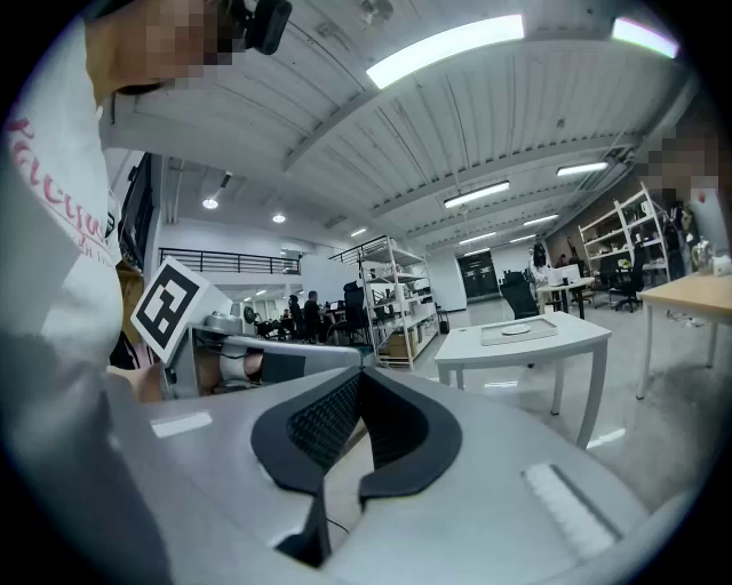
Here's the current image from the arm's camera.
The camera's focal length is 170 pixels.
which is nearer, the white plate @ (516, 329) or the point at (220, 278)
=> The white plate @ (516, 329).
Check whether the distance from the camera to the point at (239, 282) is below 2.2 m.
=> No.
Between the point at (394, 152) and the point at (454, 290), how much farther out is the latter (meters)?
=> 3.06 m.
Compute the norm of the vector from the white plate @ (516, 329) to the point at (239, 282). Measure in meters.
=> 6.12 m.
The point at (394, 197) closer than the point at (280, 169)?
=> No.
